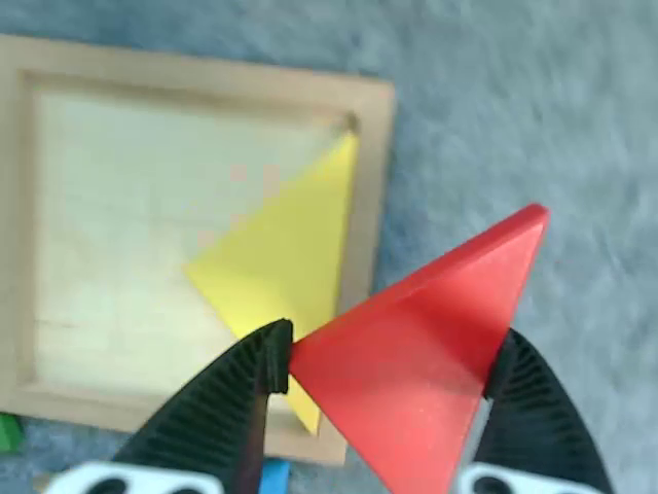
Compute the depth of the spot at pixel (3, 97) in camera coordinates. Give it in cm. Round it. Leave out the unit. 14
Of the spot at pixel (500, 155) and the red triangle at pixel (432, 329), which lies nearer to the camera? red triangle at pixel (432, 329)
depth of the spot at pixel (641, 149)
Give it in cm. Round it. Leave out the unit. 14
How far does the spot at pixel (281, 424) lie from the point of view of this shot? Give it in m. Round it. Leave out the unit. 0.15
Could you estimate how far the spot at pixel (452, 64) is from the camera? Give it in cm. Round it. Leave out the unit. 14
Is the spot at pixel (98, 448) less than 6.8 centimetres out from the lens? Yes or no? No.
